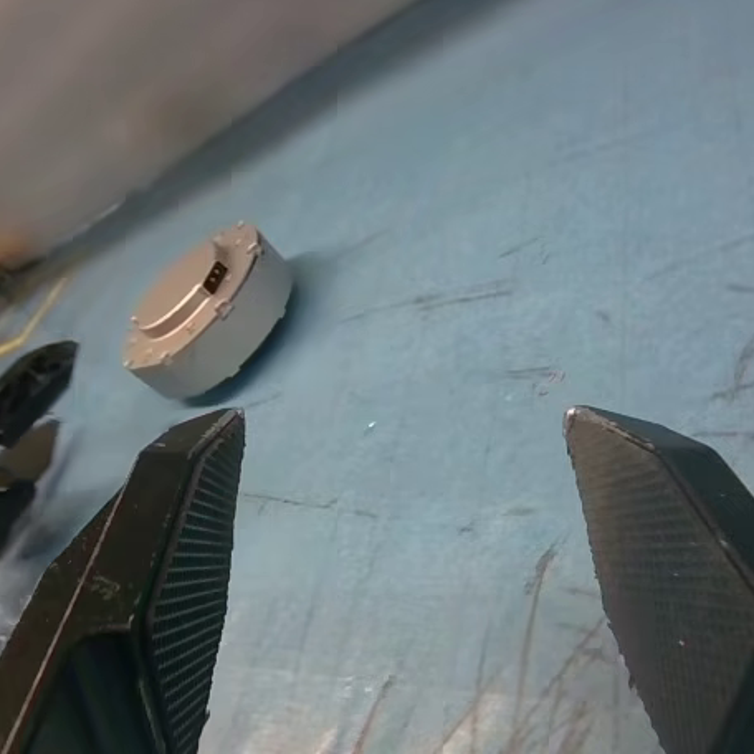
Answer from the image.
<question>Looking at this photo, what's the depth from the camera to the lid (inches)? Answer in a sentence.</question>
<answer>The lid sits about 12.0 in away.</answer>
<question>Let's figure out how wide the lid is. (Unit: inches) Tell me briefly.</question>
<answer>Somewhere near 3.5 in.</answer>
